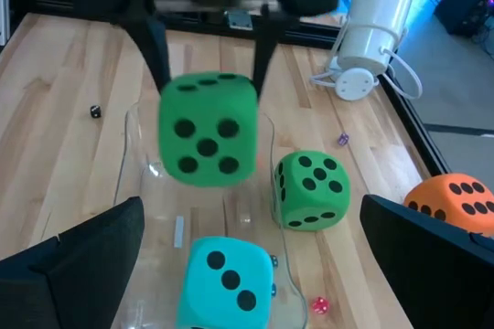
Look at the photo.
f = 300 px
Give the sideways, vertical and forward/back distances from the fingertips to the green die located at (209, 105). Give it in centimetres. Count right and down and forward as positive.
(-2.8, -1.9, 12.3)

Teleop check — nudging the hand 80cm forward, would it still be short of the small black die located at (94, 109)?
Nope.

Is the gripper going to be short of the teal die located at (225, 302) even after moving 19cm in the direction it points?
Nope.

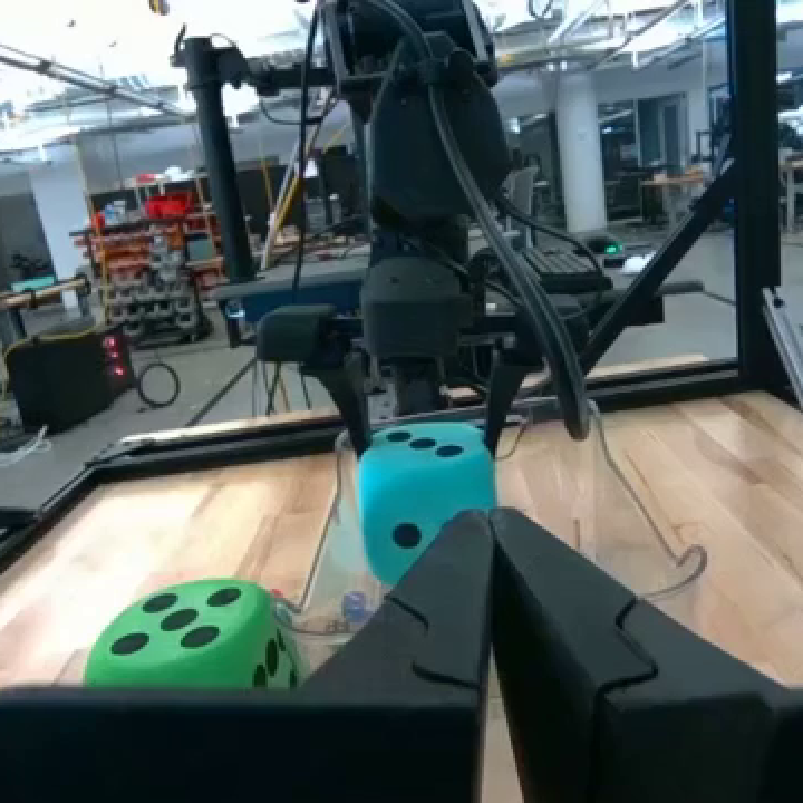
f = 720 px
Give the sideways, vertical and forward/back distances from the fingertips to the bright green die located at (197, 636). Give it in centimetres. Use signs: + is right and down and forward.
(-11.1, 14.8, 16.7)

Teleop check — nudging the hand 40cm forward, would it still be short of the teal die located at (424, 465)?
Nope.

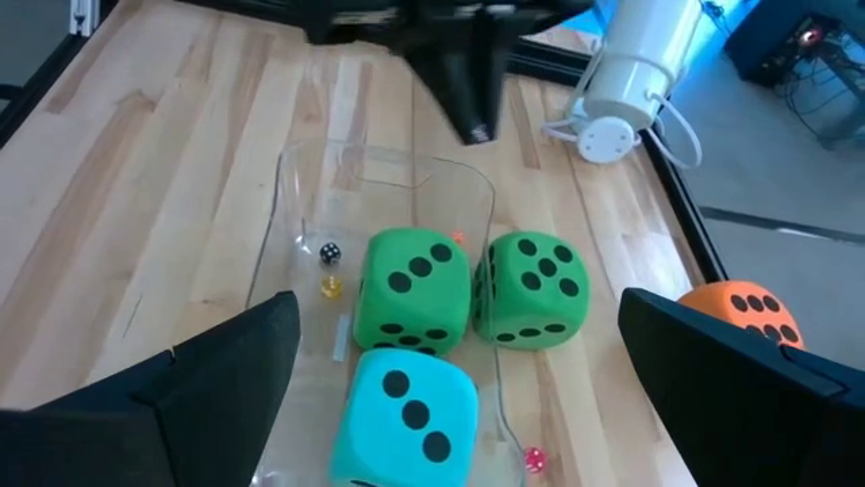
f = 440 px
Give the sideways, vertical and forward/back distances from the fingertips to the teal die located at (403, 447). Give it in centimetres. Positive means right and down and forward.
(-2.6, 14.0, 9.7)

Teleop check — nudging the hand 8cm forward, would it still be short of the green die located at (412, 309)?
Yep.

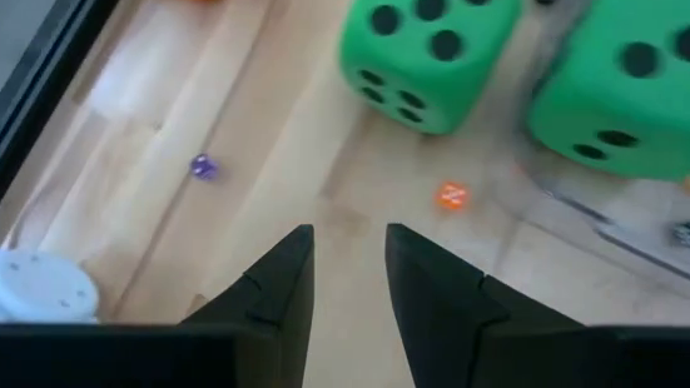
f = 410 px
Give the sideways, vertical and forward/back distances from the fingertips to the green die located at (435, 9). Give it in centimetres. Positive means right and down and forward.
(4.8, -6.1, 11.7)

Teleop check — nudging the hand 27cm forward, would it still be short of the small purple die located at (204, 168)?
Nope.

